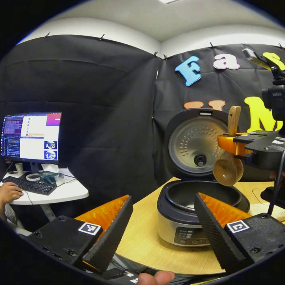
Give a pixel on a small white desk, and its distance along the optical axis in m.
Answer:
[66,192], 0.418 m

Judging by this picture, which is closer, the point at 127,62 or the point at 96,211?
the point at 96,211

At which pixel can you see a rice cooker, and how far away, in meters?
[189,210], 0.191 meters

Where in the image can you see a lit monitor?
(31, 136)

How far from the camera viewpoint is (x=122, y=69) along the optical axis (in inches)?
33.39

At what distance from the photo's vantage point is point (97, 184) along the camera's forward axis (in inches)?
32.72

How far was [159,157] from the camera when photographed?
37.77 inches

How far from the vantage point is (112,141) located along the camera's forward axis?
0.882 meters

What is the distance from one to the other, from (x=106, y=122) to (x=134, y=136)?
0.234 metres

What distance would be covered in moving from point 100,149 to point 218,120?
2.498 feet

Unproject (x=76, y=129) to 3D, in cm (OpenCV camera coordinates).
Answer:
(-43.6, -9.1, 74.2)

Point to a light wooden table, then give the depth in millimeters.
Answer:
[142, 237], 243 millimeters

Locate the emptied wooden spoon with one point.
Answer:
(228,168)

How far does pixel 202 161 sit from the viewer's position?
0.325 metres

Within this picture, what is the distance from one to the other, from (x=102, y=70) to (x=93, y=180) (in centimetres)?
89.6

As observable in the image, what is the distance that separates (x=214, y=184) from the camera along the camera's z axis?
30.7cm

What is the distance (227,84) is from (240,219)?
2.998 feet

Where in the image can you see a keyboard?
(28, 185)

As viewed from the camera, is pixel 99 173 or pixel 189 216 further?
pixel 99 173

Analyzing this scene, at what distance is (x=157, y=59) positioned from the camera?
1050 millimetres

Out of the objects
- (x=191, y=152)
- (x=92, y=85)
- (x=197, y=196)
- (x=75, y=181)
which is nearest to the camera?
(x=197, y=196)

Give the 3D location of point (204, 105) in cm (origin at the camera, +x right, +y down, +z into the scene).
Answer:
(42.1, -29.7, 75.7)

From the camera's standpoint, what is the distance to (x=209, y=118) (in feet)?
0.875
